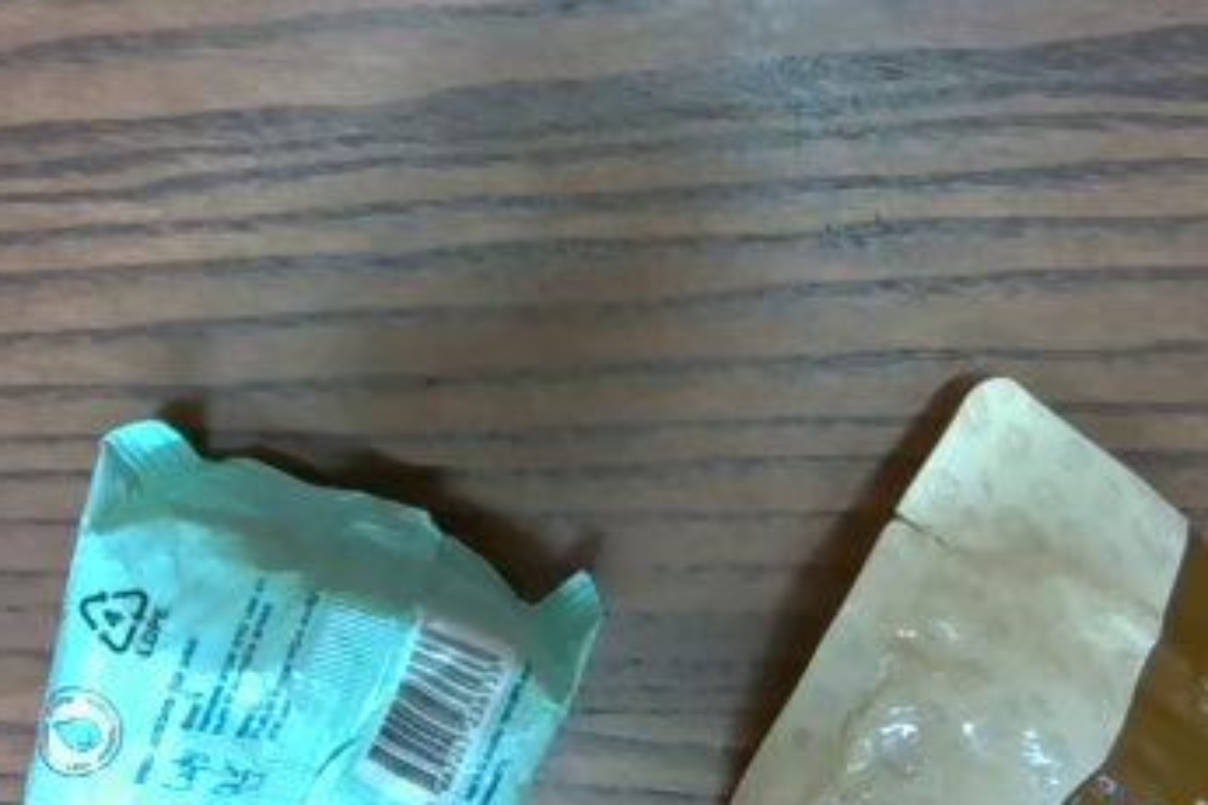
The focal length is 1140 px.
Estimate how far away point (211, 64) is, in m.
0.169
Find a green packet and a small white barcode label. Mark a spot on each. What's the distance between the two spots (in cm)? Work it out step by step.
Green packet: pixel (313, 677), depth ≈ 16.6 cm
Small white barcode label: pixel (460, 666), depth ≈ 16.8 cm
Difference in the image plane ≈ 2.1 cm
Depth difference = 16.8 - 16.6 = 0.2 cm
Distance = sqrt(difference in the image plane^2 + depth difference^2) = sqrt(2.1^2 + 0.2^2) = 2.1 cm
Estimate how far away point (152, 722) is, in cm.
16.2
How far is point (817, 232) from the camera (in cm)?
17.6
